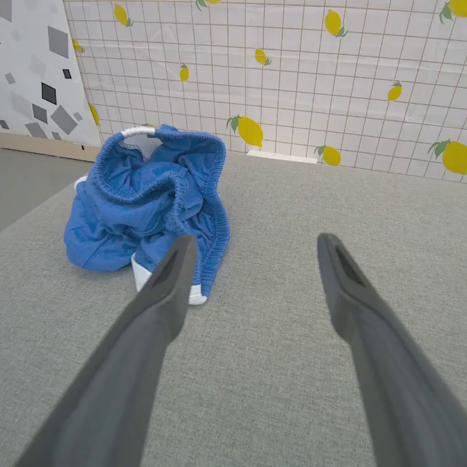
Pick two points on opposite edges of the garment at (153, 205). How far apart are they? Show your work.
Real size ~ 13.0 cm
Edges: (134, 281), (174, 127)
Size in pixels = sqrt((174 - 134)**2 + (281 - 127)**2) = 159 px
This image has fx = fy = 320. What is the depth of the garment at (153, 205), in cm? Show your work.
Depth = focal length * real size / size in pixels = 320 * 13.0 / 159 = 26.2 cm
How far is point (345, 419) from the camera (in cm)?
18.4
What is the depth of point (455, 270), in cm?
27.4
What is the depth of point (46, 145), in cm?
124.4
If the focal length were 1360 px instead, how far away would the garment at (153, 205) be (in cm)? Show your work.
Depth = focal length * real size / size in pixels = 1360 * 13.0 / 159 = 111.2 cm
